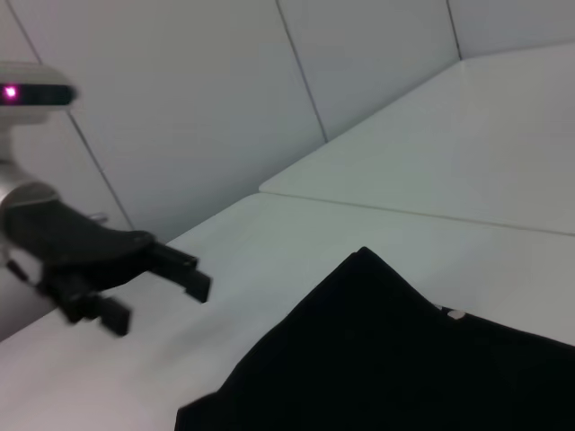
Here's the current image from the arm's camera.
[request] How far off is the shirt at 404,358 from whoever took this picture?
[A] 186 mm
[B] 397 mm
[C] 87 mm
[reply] [B]
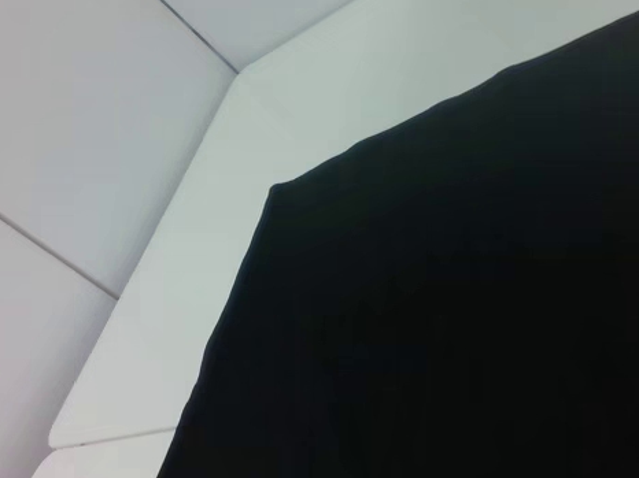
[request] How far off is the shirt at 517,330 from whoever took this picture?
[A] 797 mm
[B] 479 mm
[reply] [B]
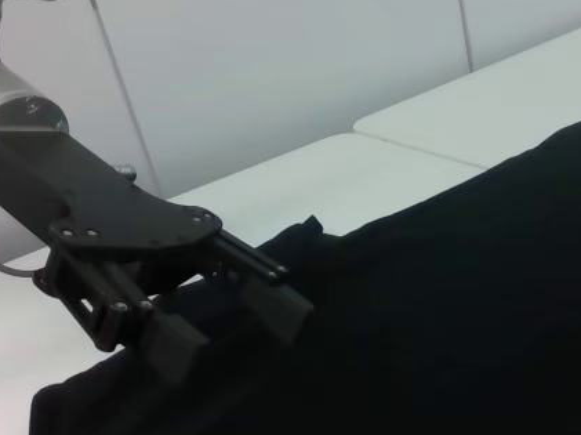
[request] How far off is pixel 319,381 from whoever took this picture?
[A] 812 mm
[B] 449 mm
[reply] [B]
